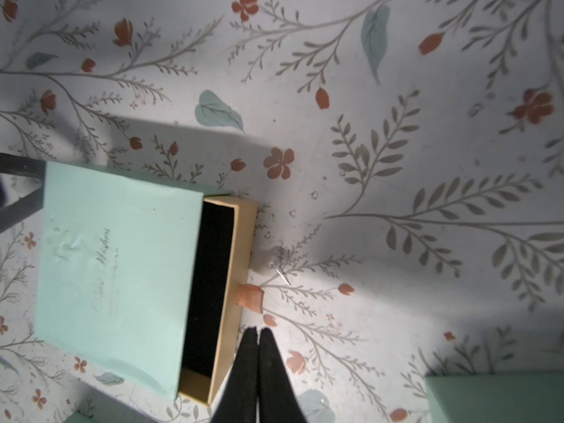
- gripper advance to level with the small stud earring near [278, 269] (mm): 41
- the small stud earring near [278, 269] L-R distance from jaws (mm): right by 9
